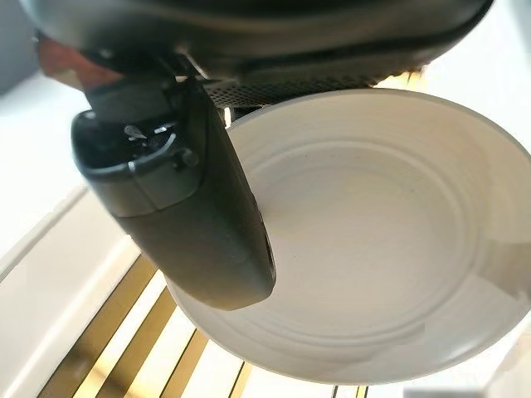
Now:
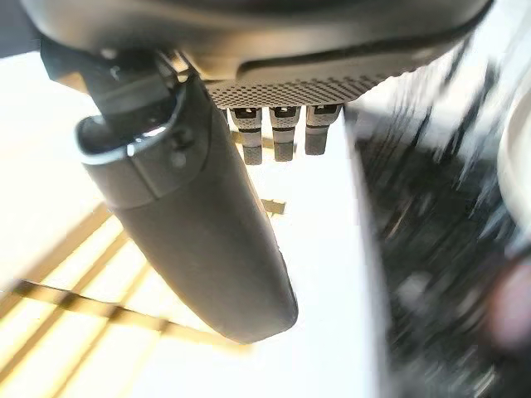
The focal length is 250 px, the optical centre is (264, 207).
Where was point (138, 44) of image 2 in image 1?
on the gripper
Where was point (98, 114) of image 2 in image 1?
on the gripper
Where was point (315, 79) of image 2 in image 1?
on the gripper
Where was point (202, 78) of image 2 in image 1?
on the gripper
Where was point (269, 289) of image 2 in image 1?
on the gripper
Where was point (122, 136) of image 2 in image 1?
on the gripper
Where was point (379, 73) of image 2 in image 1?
on the gripper
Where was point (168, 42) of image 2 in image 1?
on the gripper
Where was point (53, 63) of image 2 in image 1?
on the gripper
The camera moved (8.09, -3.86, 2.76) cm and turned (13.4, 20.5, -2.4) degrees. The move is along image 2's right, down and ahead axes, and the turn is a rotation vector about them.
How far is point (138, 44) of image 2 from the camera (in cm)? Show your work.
In image 1: it moves with the camera, so can't triangulate
Depth ≈ 4.4 cm
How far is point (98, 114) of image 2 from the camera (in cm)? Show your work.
In image 1: it moves with the camera, so can't triangulate
Depth ≈ 5.5 cm
